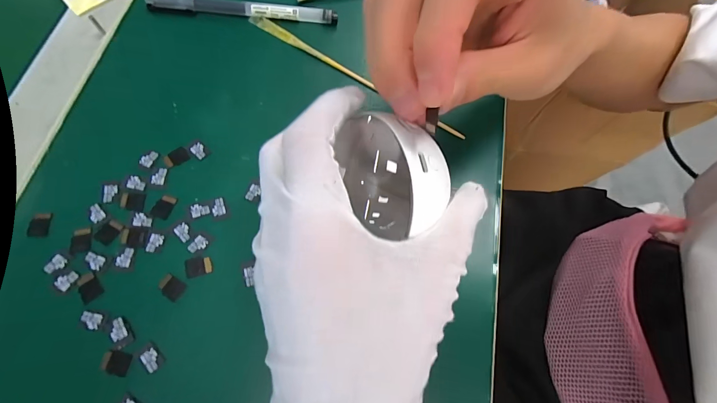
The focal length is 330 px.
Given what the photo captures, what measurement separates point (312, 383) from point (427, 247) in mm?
71

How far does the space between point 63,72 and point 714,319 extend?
0.48 metres

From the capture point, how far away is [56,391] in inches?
6.75

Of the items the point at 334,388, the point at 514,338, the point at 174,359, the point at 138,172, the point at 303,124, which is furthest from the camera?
the point at 514,338

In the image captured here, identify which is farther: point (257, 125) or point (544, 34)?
point (257, 125)

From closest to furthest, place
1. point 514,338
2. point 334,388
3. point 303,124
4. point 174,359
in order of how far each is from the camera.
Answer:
point 334,388 → point 303,124 → point 174,359 → point 514,338

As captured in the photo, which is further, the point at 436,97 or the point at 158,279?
the point at 158,279

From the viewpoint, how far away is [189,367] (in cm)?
18.1

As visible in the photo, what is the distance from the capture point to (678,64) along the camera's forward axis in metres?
0.27

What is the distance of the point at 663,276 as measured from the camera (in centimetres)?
30.3

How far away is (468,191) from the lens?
0.17 m

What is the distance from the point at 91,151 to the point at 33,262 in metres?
0.07

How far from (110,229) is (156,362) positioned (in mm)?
84

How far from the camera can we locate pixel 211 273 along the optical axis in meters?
0.20

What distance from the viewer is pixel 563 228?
1.269 feet

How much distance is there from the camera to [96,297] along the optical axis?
0.618 feet

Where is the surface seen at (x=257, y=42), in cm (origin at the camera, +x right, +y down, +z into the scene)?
(-7.8, -12.4, 25.7)

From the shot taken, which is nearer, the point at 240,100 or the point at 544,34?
the point at 544,34

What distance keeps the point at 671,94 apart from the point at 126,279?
17.54 inches

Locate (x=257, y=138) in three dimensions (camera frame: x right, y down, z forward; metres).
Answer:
(-0.070, -0.044, 0.229)

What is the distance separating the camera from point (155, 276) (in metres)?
0.20

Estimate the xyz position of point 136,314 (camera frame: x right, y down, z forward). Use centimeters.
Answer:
(-12.6, 6.4, 18.8)

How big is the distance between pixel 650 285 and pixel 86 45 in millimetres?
511
